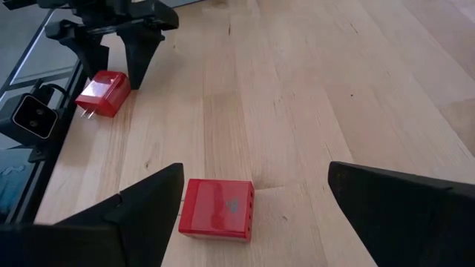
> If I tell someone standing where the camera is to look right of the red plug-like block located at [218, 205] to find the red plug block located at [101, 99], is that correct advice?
no
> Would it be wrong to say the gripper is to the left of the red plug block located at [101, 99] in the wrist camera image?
yes
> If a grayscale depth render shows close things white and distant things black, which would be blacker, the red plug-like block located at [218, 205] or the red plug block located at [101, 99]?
the red plug block
